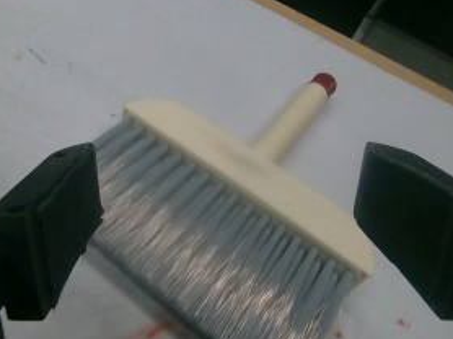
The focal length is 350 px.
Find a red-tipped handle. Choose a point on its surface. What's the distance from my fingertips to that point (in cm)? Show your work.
Where the fingertips would meet: at (227, 180), depth: about 11.2 cm
Red-tipped handle: at (299, 111), depth: about 26.0 cm
Forward = object depth - fingertip depth = 26.0 - 11.2 = 14.8 cm
Right of the fingertips: about 6.4 cm
Down from the fingertips: about -3.9 cm
Straight-line distance = sqrt(forward^2 + right^2 + down^2) = sqrt(14.8^2 + 6.4^2 + (-3.9)^2) = 16.6 cm
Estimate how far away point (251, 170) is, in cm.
19.4
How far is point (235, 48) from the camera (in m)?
0.345
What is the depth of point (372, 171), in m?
0.094
